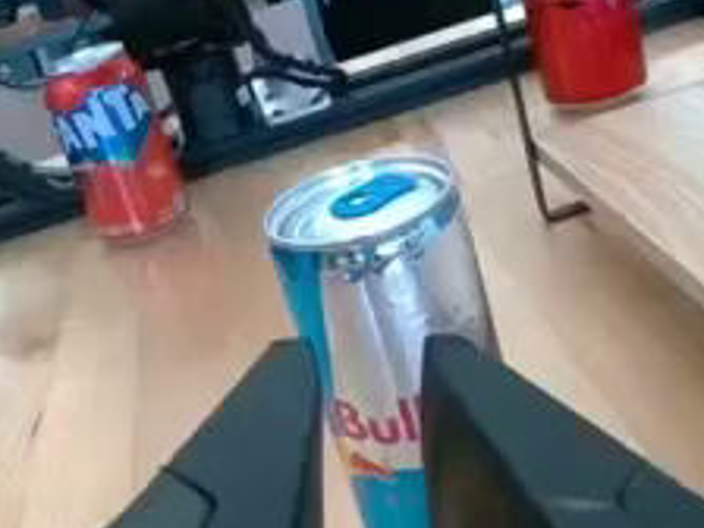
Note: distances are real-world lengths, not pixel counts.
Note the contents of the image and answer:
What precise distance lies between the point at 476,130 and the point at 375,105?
0.332ft

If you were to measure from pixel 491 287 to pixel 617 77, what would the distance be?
0.221 meters

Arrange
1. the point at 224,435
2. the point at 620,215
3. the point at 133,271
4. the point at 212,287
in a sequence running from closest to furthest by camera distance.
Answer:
the point at 224,435 < the point at 620,215 < the point at 212,287 < the point at 133,271

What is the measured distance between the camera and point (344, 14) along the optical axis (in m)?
2.876

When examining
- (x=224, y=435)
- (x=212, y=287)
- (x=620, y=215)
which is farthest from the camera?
(x=212, y=287)

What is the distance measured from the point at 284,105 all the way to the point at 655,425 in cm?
46.2

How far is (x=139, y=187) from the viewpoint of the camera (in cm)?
64.9

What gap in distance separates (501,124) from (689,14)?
19.9 centimetres

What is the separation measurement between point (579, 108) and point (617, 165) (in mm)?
193

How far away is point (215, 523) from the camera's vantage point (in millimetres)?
66

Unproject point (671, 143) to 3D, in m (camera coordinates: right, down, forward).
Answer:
(0.141, -0.054, 0.468)

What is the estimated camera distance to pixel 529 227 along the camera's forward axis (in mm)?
535

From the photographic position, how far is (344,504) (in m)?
0.373

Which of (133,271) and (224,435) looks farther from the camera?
(133,271)

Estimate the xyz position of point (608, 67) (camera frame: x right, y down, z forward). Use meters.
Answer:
(0.155, -0.120, 0.635)

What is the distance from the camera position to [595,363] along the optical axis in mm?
413

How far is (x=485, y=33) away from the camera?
0.812 metres

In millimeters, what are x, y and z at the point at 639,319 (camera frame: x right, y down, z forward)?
(117, 22, 432)

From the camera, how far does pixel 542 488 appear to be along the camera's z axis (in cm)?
7.2

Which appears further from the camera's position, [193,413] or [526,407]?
[193,413]

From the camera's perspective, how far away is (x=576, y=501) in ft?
0.229

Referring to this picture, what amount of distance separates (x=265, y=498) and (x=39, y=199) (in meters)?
0.721
